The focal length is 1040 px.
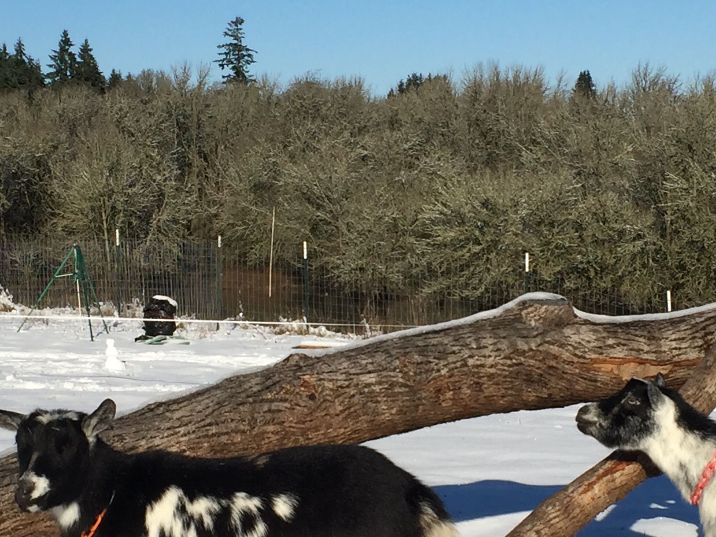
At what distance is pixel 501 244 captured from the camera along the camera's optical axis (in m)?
31.8

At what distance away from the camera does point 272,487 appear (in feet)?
16.1

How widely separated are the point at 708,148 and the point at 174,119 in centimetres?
2500

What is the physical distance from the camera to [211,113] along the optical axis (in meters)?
48.4

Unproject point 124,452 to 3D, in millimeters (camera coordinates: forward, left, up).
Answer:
(5710, 1288, -1014)

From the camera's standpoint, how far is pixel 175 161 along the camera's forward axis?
4580 centimetres

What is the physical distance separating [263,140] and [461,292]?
1683 centimetres

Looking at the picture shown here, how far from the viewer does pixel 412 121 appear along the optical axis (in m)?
45.8

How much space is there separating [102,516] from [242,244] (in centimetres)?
3529

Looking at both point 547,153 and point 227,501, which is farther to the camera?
point 547,153

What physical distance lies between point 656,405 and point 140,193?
34.9m

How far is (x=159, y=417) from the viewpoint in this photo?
6.14 metres

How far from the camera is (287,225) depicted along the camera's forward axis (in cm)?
3824

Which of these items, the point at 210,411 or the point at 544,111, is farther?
the point at 544,111

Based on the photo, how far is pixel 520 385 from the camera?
6517 mm

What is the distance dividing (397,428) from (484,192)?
26.9 meters

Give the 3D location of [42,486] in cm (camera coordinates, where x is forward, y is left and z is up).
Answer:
(488, 149, -103)

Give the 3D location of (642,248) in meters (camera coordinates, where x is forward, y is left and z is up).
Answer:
(30.00, -8.28, 0.57)

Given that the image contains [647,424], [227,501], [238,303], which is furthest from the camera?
[238,303]

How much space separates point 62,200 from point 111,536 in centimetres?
3830

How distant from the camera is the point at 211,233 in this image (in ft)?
140

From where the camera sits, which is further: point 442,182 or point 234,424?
point 442,182

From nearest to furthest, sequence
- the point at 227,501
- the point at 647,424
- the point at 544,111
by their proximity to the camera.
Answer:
the point at 227,501, the point at 647,424, the point at 544,111
